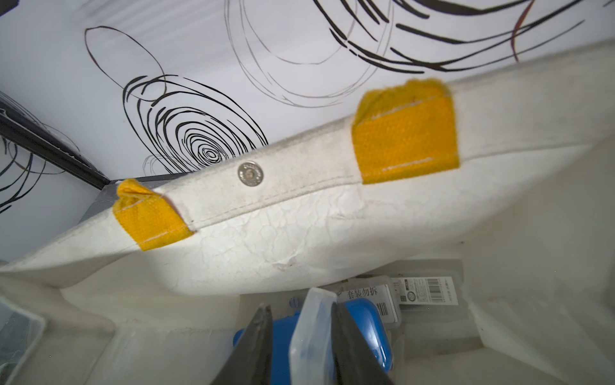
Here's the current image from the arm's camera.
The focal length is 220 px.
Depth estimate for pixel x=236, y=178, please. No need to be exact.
The depth is 4 in.
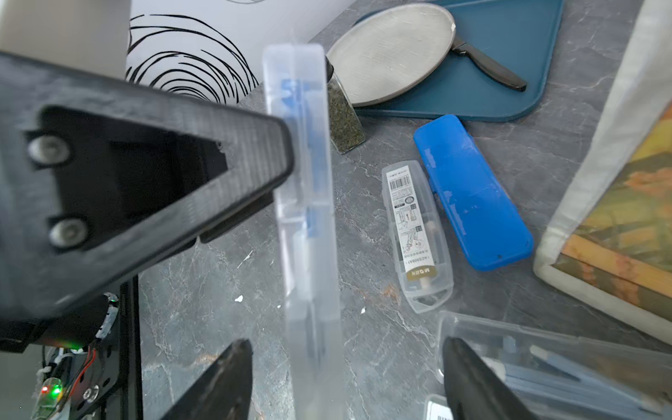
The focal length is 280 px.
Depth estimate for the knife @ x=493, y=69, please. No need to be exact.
The depth is 12 in.
